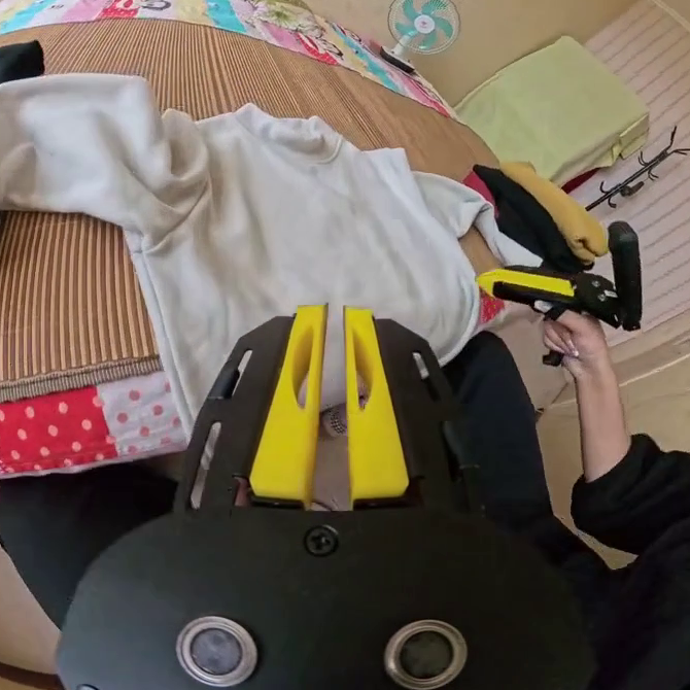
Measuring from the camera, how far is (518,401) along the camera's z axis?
542 millimetres

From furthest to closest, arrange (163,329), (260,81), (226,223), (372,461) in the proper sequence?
(260,81) → (226,223) → (163,329) → (372,461)

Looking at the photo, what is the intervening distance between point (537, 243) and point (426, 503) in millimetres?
945

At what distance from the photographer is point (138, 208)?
0.21m

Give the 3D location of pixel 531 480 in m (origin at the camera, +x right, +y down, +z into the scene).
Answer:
(0.347, 0.259, 0.448)

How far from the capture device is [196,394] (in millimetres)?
262

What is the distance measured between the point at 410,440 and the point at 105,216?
30.7 cm

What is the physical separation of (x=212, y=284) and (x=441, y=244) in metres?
0.48

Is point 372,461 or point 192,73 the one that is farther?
point 192,73

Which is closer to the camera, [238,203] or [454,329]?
[238,203]

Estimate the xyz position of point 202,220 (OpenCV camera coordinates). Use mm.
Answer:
(-165, -140, 290)

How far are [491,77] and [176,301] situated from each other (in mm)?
3143

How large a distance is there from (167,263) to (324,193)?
310 mm

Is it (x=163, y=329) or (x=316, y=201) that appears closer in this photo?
(x=163, y=329)

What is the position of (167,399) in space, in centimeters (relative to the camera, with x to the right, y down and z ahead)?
(-16.8, 5.5, 24.5)

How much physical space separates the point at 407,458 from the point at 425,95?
1864mm

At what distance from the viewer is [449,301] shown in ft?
1.74

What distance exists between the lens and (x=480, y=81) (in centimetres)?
176.4

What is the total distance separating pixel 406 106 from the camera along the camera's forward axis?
3.095 ft

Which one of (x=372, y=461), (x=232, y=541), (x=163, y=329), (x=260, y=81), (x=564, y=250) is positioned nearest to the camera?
(x=232, y=541)

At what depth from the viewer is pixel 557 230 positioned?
0.69 m

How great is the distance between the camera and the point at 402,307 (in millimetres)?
447

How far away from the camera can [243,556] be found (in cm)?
4.6
